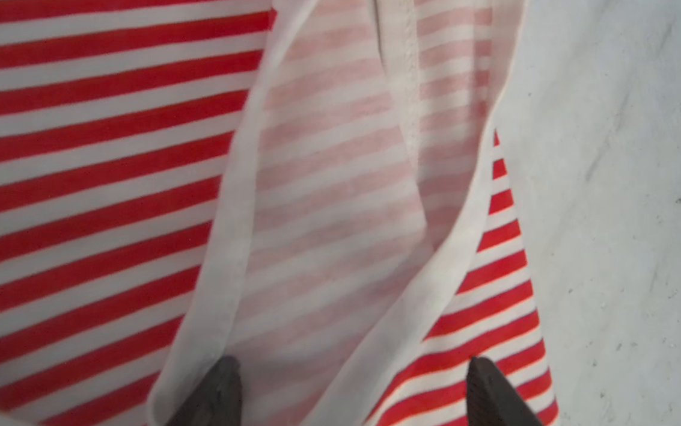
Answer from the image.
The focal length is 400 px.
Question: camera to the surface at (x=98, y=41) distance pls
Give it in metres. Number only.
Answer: 0.093

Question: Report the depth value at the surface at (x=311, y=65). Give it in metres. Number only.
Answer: 0.105

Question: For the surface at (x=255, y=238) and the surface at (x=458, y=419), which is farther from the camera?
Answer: surface at (x=458, y=419)

